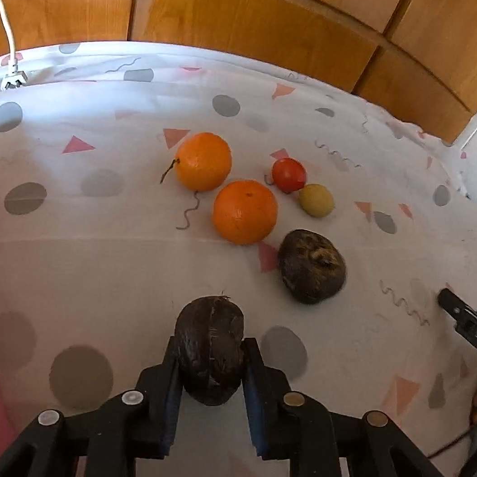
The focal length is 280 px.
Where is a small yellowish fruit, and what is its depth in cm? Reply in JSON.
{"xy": [315, 198], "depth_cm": 19.7}
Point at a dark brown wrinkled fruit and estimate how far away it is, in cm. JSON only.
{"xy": [209, 327], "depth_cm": 10.5}
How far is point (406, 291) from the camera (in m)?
0.194
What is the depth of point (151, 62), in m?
0.269
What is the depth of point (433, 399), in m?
0.145
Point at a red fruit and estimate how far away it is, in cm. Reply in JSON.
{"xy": [287, 172], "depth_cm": 20.2}
